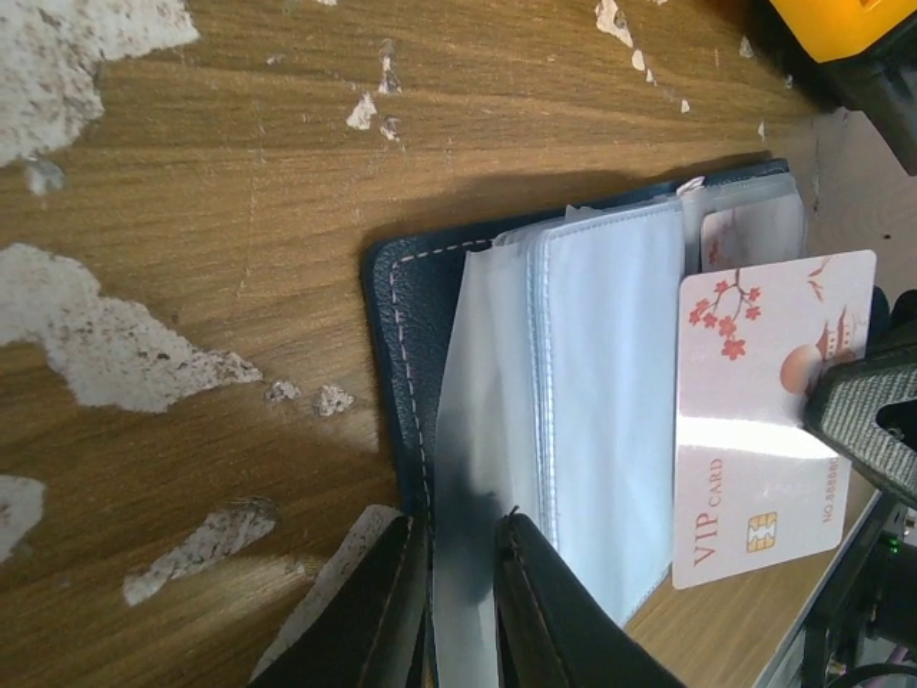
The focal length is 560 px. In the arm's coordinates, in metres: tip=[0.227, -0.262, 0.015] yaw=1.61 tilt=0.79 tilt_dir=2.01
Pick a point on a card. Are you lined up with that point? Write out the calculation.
Card: pixel (762, 330)
Where the gripper would land, going straight down: (430, 535)
Gap right in the image ≈ 0.084 m
Gap up in the image ≈ 0.031 m
Image right, in the arm's axes = (cos(yaw), sin(yaw)) = (cos(1.61), sin(1.61)) = (-0.039, 0.999)
Image up, in the arm's axes = (-sin(yaw), cos(yaw)) = (-0.999, -0.039)
Move = gap right × image right + gap up × image up = 0.084 × (-0.039, 0.999) + 0.031 × (-0.999, -0.039) = (-0.034, 0.083) m
Target = tip + move = (0.227, -0.262) + (-0.034, 0.083) = (0.193, -0.179) m
Distance to move = √((-0.034)² + 0.083²) = 0.090 m
Lined up (within 0.02 m)? 0.090 ≥ 0.02, so no
